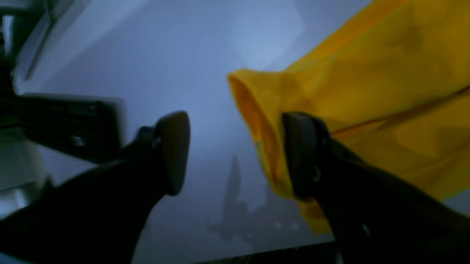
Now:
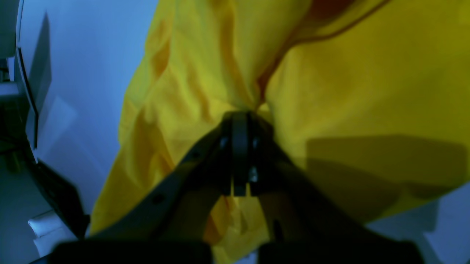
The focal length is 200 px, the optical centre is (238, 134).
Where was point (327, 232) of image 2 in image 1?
on the gripper
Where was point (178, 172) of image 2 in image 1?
on the gripper
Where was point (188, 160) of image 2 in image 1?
on the gripper
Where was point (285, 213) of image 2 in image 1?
on the gripper
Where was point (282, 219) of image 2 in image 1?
on the gripper
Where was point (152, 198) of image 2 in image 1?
on the gripper
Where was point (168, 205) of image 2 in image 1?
on the gripper
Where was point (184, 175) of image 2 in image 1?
on the gripper
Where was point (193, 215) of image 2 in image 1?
on the gripper
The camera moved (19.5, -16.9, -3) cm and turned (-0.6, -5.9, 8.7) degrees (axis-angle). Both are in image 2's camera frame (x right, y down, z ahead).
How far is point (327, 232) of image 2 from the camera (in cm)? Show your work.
Match in image 1: it moves with the camera, so can't triangulate
Estimated depth ≈ 5.3 cm
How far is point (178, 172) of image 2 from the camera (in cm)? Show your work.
Match in image 1: it moves with the camera, so can't triangulate
Estimated depth ≈ 7.6 cm
